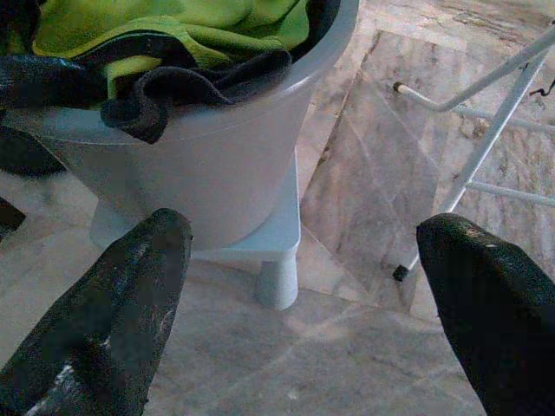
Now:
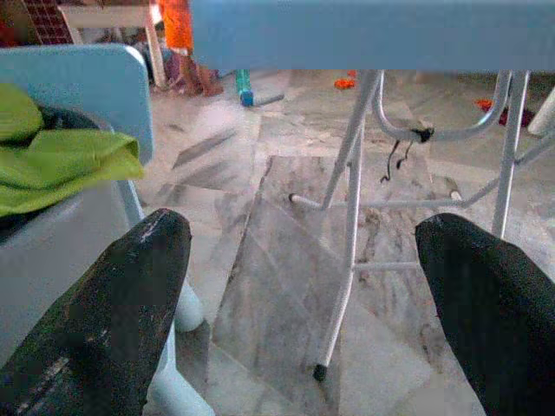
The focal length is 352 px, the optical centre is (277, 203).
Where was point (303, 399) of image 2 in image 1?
[379, 293]
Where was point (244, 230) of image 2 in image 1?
[340, 112]
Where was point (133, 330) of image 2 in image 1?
on the gripper
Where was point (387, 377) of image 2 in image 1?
hidden
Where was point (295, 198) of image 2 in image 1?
[402, 88]
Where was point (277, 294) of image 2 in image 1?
[367, 188]
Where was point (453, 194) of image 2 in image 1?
out of view
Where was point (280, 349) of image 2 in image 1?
[363, 242]
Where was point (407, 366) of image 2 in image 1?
hidden
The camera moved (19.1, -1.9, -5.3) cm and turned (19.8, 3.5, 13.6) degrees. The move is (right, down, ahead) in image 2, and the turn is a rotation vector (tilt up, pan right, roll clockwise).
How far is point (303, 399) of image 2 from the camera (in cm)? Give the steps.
Match in image 1: (379, 293)
Lens distortion: small
Without the rotation = (379, 293) rotated by (-19.8, -3.5, -13.6) degrees = (406, 407)
Parallax in x = 406 - 303 = 103 px
Pixels from centre = 406 - 277 = 129 px
Depth = (focal length * move right - pixels from centre * move ahead) / parallax = (352 * 19.1 - 129 * (-5.3)) / 103 = (6723.2 - (-683.7)) / 103 = 7406.9 / 103 = 71.9 cm
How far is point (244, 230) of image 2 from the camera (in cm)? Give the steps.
Match in image 1: (340, 112)
Lens distortion: small
Without the rotation = (340, 112) rotated by (-19.8, -3.5, -13.6) degrees = (308, 226)
Parallax in x = 308 - 244 = 64 px
Pixels from centre = 308 - 277 = 31 px
Depth = (focal length * move right - pixels from centre * move ahead) / parallax = (352 * 19.1 - 31 * (-5.3)) / 64 = (6723.2 - (-164.3)) / 64 = 6887.5 / 64 = 107.6 cm
